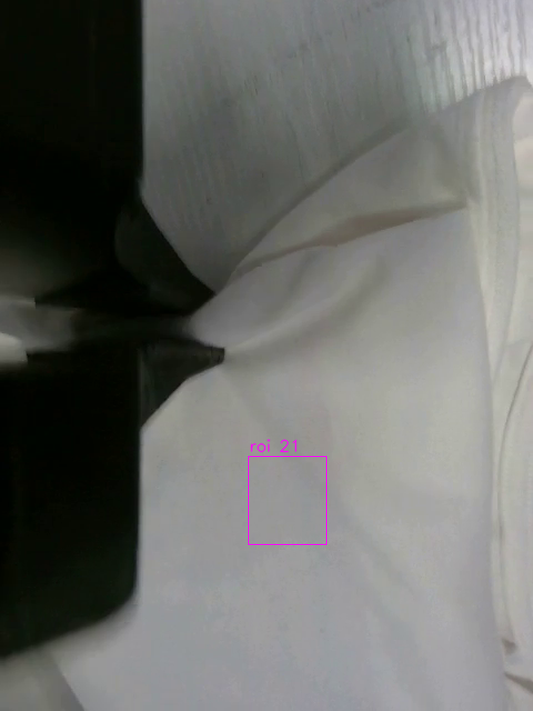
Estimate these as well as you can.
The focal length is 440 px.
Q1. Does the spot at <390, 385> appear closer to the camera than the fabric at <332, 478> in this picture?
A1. yep

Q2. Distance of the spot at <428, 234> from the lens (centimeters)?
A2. Looks like 11.6 cm.

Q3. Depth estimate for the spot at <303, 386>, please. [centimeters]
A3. The camera is 14.2 cm from the spot at <303, 386>.

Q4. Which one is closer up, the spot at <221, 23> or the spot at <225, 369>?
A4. The spot at <221, 23> is closer to the camera.

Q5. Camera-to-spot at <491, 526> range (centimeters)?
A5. 14.6 cm from the camera.

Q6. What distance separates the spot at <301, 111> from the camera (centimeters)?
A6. About 11.8 cm.

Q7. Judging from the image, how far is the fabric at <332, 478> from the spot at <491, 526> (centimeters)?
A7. Roughly 5.5 cm in a straight line.

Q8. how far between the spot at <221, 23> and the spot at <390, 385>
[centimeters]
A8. Looks like 11.3 cm.

